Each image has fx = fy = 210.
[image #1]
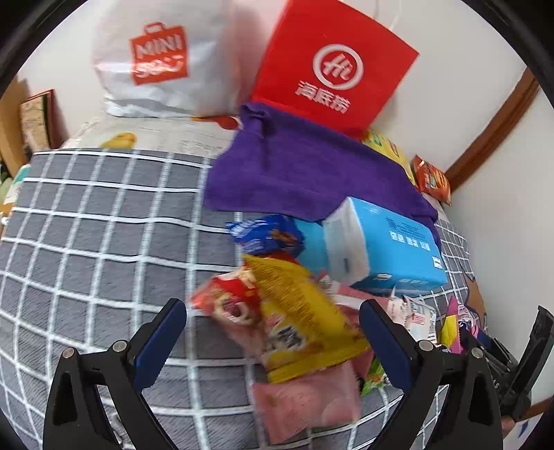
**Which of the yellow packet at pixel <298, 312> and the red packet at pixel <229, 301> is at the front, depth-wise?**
The yellow packet

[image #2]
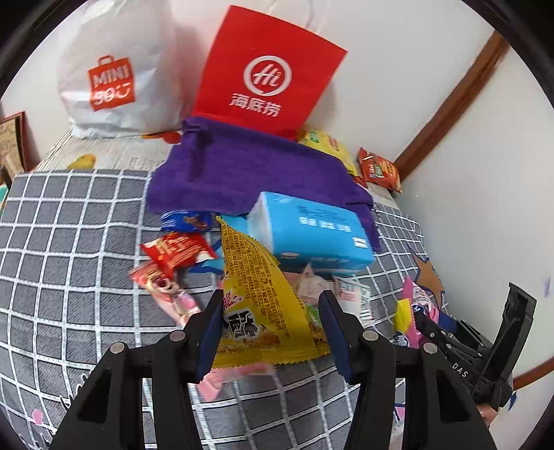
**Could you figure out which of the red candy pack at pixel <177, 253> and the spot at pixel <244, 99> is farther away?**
The spot at pixel <244, 99>

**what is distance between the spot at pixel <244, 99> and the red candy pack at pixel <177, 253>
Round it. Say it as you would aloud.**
Thirty-one centimetres

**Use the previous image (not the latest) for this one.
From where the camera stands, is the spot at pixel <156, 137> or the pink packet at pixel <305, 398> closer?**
The pink packet at pixel <305, 398>

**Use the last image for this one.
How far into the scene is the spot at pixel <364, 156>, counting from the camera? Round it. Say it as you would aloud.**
Fifty-eight centimetres

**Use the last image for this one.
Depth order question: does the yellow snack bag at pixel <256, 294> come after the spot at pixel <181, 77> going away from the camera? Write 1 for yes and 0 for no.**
0

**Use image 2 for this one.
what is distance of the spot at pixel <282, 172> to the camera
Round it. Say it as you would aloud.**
Thirty-nine centimetres

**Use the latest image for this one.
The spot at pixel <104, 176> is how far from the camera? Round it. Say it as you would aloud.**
Twenty-one centimetres

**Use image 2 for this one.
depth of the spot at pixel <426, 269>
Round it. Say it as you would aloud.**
Forty-two centimetres

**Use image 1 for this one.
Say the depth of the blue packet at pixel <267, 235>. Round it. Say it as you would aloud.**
Eighteen centimetres

